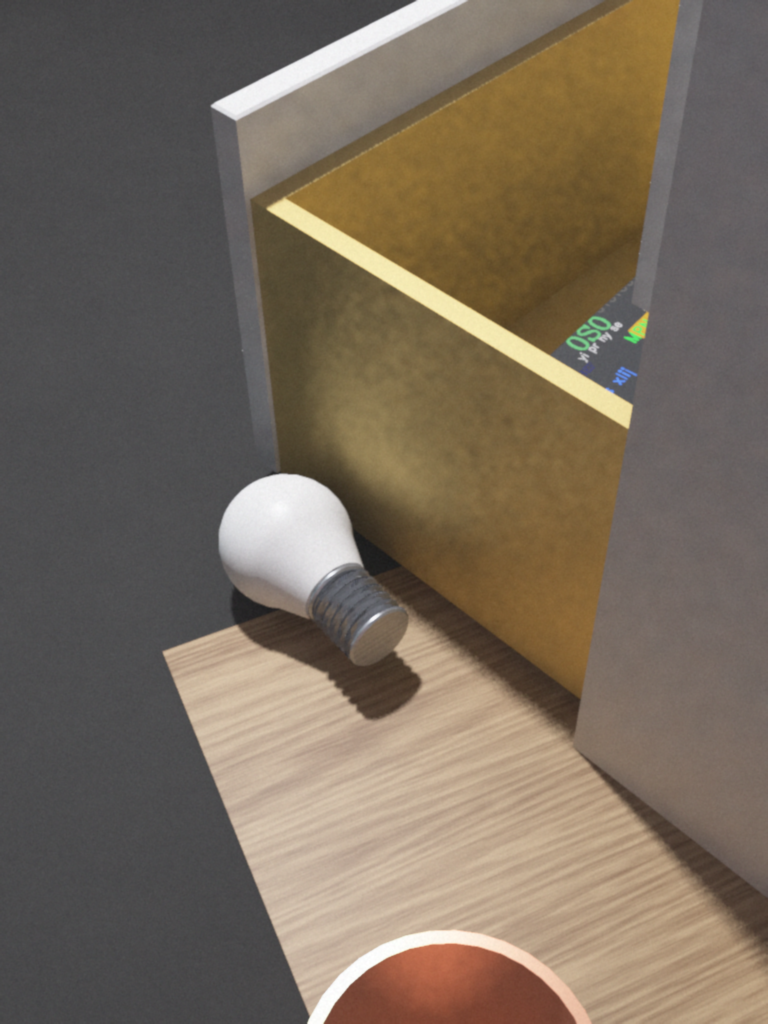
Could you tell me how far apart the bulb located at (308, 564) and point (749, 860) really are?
around 17.0 cm
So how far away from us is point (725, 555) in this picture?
around 31.9 cm
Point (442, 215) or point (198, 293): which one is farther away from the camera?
point (198, 293)
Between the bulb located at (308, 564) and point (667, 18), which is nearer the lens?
the bulb located at (308, 564)
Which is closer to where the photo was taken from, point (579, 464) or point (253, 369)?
point (579, 464)
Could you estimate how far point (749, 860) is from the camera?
around 38.9 cm
